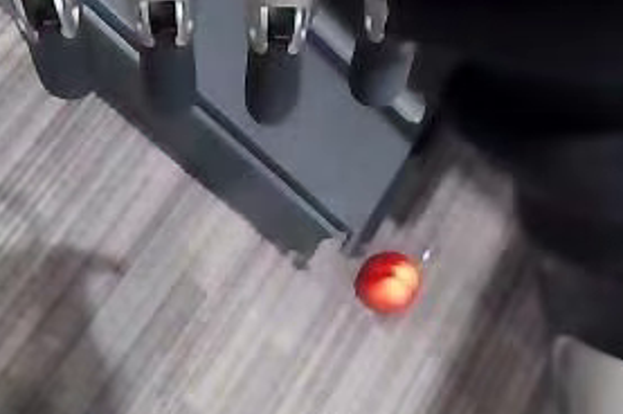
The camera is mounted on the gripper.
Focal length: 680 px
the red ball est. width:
0.064 meters
